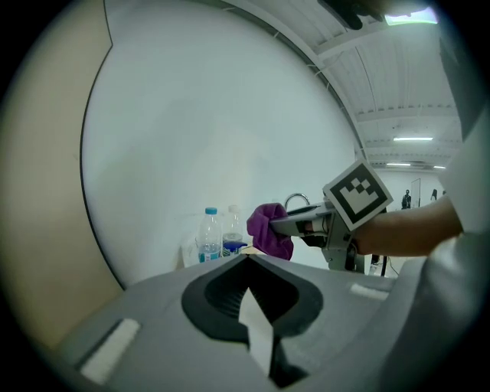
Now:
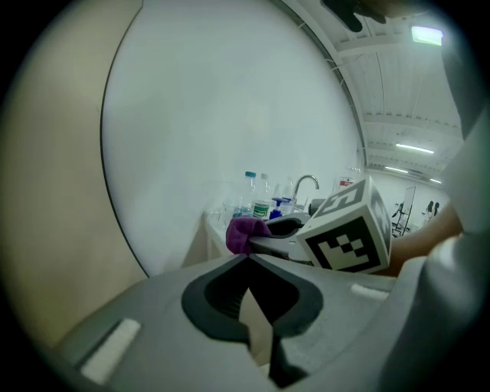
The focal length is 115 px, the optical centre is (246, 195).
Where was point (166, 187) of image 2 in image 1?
[140, 224]
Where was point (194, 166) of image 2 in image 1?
[164, 202]
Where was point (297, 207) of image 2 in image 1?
hidden
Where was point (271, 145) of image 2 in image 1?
[249, 167]
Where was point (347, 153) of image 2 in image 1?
[345, 158]
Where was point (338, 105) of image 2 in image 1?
[327, 110]
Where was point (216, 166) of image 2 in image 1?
[187, 199]
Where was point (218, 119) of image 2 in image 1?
[184, 150]
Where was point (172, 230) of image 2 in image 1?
[152, 263]
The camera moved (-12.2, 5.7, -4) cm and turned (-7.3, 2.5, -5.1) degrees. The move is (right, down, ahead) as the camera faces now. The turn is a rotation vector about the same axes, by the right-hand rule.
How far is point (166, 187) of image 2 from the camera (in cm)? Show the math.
In image 1: (140, 224)
Lens distortion: too large to triangulate
Depth ≈ 35.2 cm
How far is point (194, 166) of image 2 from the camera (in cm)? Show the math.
In image 1: (164, 202)
Lens distortion: too large to triangulate
Depth ≈ 39.0 cm
